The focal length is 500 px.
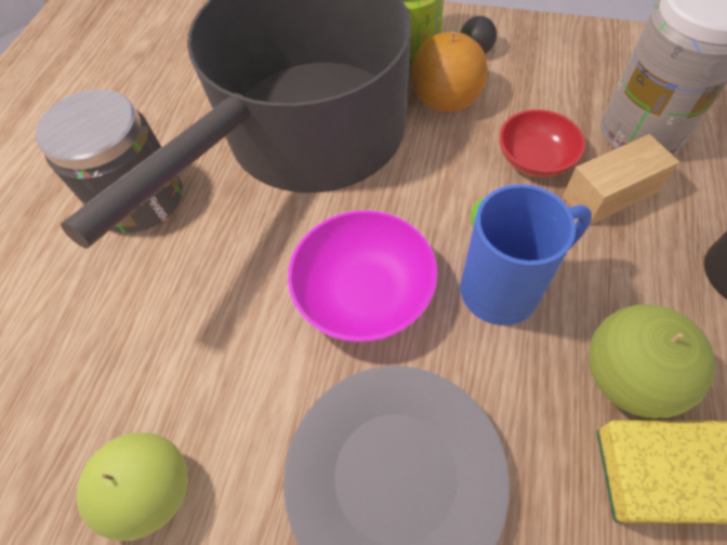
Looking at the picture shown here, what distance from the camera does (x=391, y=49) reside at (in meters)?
0.526

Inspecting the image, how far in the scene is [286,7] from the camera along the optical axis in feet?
1.757

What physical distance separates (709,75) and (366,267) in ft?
1.073

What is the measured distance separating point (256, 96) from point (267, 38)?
0.205 ft

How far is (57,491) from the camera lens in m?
0.382

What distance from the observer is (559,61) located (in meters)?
0.583

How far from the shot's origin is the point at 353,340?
0.387 m

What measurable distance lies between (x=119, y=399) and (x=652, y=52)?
528 millimetres

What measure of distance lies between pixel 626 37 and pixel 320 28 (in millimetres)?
367

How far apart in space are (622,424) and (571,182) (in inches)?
8.80

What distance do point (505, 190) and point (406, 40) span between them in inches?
6.73

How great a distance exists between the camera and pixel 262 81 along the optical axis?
1.924 ft

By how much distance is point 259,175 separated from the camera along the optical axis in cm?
50.8

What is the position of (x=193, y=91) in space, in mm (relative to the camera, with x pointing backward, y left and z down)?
(-590, 196, -209)

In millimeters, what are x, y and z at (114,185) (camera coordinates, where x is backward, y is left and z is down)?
(-344, 167, -58)

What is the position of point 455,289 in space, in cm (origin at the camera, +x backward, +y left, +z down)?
(-44.5, -8.2, 1.5)

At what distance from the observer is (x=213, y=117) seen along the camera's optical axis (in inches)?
15.62

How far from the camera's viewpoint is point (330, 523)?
351 mm
